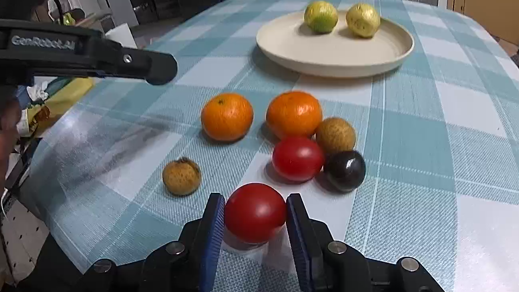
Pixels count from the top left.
So how far away from us is the smooth red tomato seen at (255, 211) in this picture, in millimeters? I'd say 110 millimeters.
How much is the width of the smooth red tomato seen at (255, 211), in millimeters? About 28 millimeters.
How far back from the lens is the blue-checked cloth seen at (459, 144), in millimeters? It's about 149 millimeters away.
